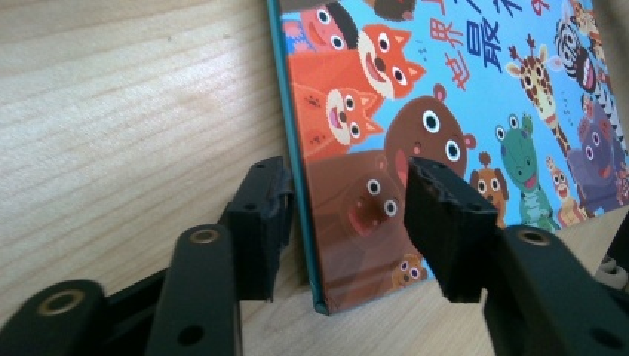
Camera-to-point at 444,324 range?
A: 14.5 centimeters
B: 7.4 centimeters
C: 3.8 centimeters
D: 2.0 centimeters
A
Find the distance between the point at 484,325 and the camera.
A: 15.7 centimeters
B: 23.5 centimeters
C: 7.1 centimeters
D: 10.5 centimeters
A
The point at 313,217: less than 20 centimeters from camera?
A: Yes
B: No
A
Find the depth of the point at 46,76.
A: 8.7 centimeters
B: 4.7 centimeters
A
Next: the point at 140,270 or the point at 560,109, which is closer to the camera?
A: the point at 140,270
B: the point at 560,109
A
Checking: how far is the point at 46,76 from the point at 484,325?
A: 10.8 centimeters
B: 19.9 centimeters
B
